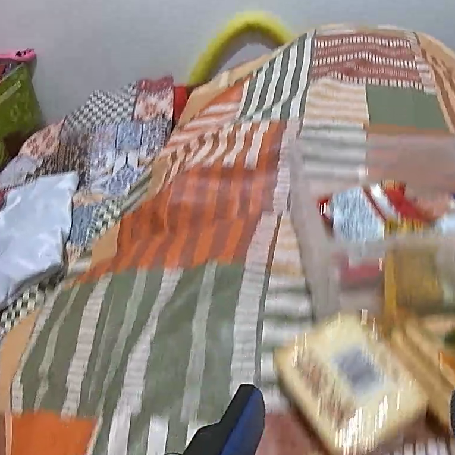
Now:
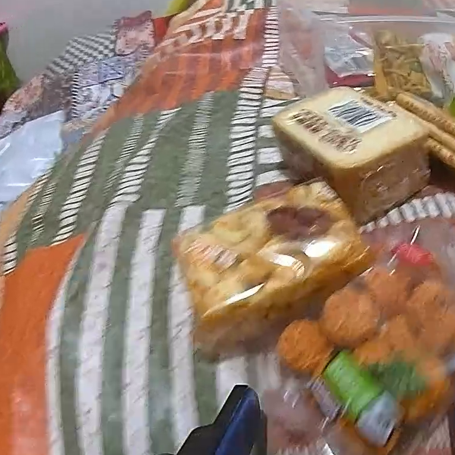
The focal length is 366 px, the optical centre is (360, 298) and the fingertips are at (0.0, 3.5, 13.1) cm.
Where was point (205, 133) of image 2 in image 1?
[206, 327]
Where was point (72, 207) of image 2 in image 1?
[77, 376]
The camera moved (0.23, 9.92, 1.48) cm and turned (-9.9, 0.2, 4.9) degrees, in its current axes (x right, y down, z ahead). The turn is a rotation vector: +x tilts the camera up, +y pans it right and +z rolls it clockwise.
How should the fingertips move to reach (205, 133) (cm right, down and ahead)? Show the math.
Same point in image 1: (206, 327)
Lens distortion: too large to triangulate
Estimated depth ≈ 21.5 cm
Right of the camera ≈ -10.5 cm
Down from the camera ≈ -11.2 cm
From the fingertips = (right, down, depth) − fingertips = (-10.5, -11.2, 21.5) − (0.0, 3.5, 13.1) = (-10.5, -14.7, 8.4) cm
Between the fingers? no
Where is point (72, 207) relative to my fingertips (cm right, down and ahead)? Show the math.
Same point in image 1: (77, 376)
Lens distortion: too large to triangulate
Estimated depth ≈ 18.7 cm
Right of the camera ≈ -19.7 cm
Down from the camera ≈ -6.3 cm
From the fingertips = (right, down, depth) − fingertips = (-19.7, -6.3, 18.7) − (0.0, 3.5, 13.1) = (-19.7, -9.8, 5.6) cm
Between the fingers? no
